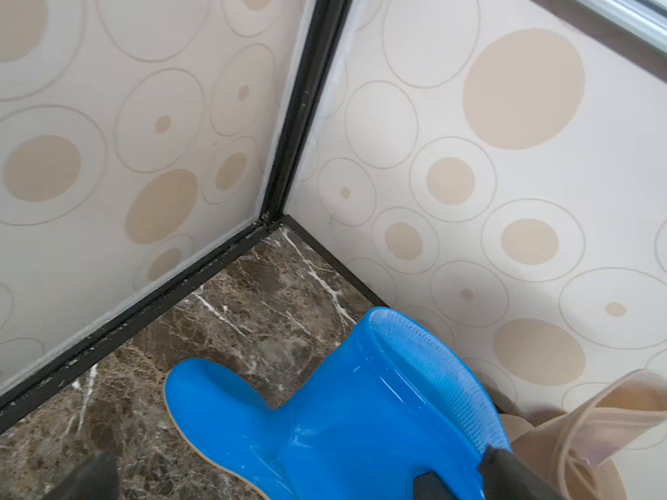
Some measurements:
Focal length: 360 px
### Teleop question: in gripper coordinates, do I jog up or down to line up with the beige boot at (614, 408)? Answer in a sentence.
It's down in the gripper's frame.

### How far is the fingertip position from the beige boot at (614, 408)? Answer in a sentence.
The gap is 0.286 m.

